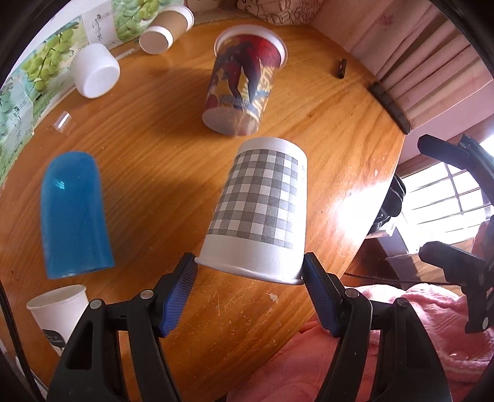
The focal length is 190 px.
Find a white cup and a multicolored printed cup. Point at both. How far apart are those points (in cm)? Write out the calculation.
White cup: pixel (256, 232), depth ≈ 9.0 cm
Multicolored printed cup: pixel (251, 53), depth ≈ 14.0 cm
Offset across the image ≈ 16.0 cm
Depth offset = 14.0 - 9.0 = 5.0 cm
Total distance = √(offset across the image² + depth offset²) = √(16.0² + 5.0²) = 16.8 cm
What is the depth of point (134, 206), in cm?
15.6
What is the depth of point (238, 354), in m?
0.148
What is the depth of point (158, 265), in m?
0.151
